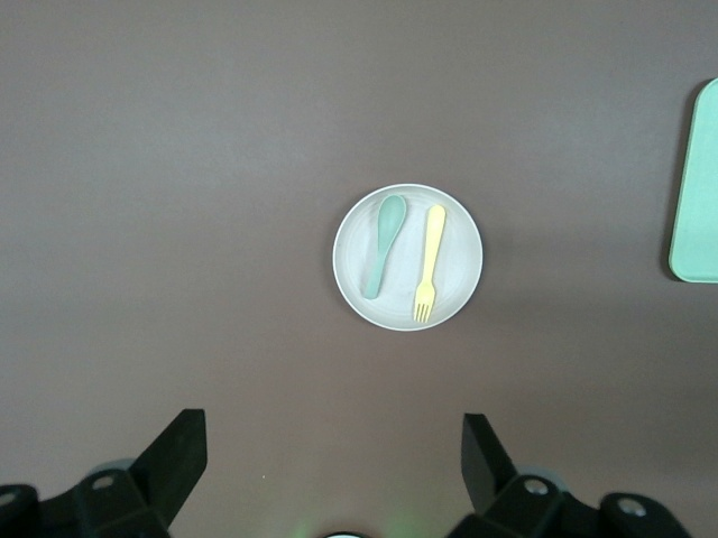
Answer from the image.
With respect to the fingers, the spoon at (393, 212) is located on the right.
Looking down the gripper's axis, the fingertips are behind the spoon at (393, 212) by 42.4 centimetres.
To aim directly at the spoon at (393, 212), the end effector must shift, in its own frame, up.
